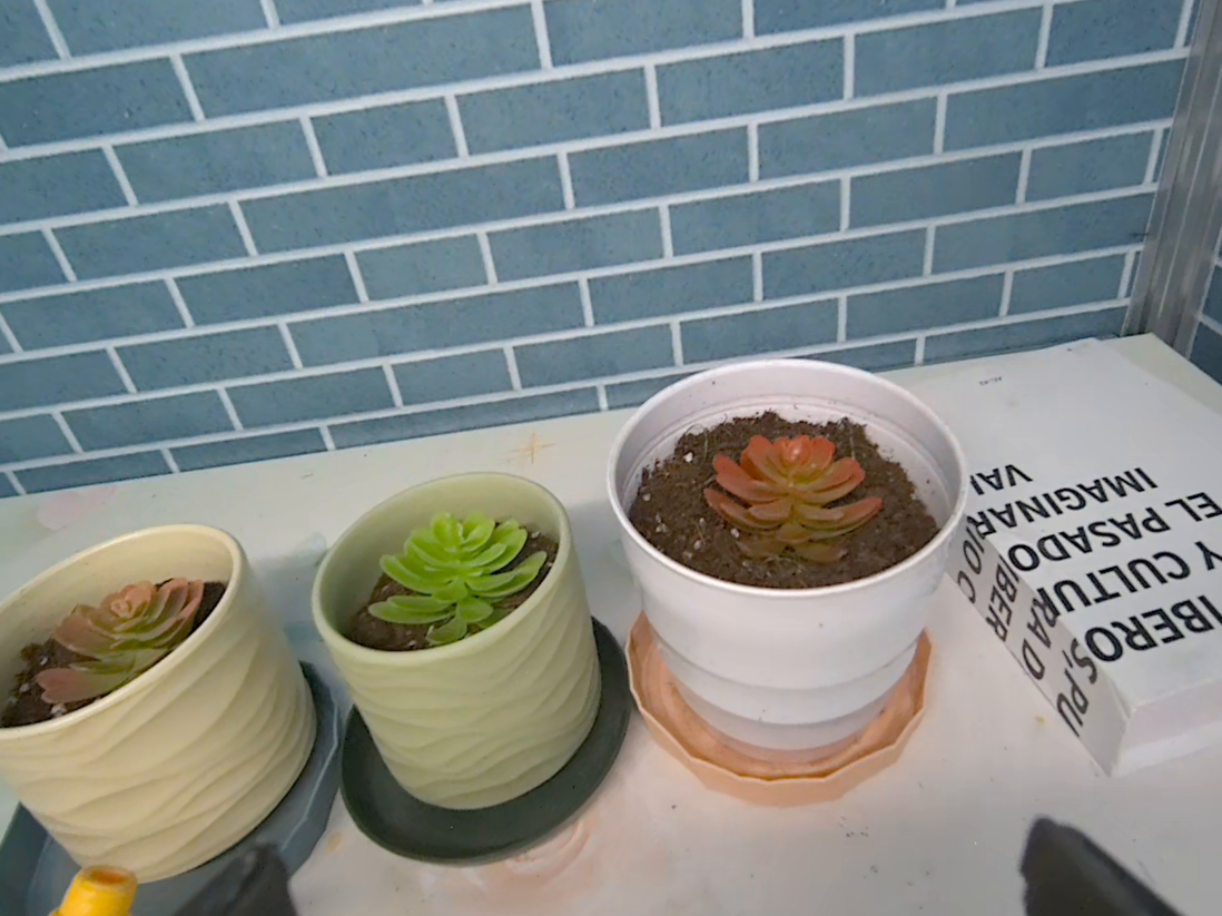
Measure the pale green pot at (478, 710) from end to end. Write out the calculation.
Physical size ≈ 13.2 cm
Endpoints: (403, 493), (545, 778)
Apparent size = √((545 − 403)² + (778 − 493)²) = 318 px
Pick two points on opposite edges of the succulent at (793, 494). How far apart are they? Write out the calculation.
Physical size ≈ 4.3 cm
Endpoints: (787, 550), (800, 435)
Apparent size = √((800 − 787)² + (550 − 435)²) = 116 px
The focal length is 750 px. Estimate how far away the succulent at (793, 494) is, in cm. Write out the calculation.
Depth = focal length × physical size / apparent size = 750 × 4.3 / 116 = 27.8 cm
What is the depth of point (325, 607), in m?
0.294
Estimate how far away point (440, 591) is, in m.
0.302
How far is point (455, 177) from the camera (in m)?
0.514
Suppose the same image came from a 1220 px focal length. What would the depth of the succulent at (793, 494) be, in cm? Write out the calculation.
Depth = focal length × physical size / apparent size = 1220 × 4.3 / 116 = 45.2 cm
